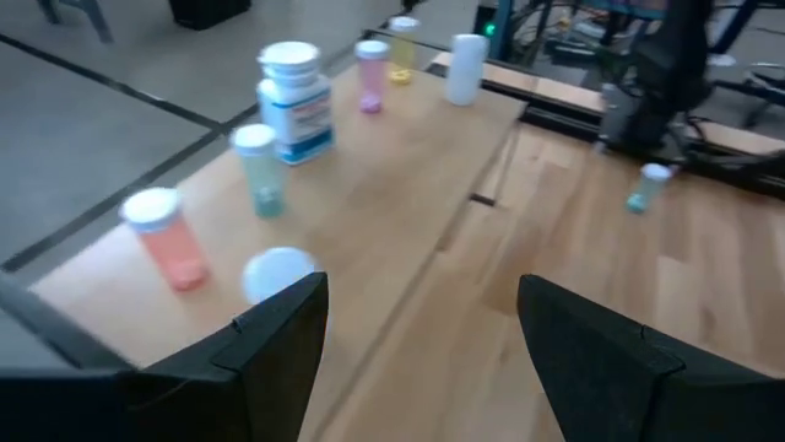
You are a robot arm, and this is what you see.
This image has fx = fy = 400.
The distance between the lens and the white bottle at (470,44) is 0.359 m.
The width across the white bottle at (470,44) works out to 0.031 m.
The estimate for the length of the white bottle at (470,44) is 0.067 m.
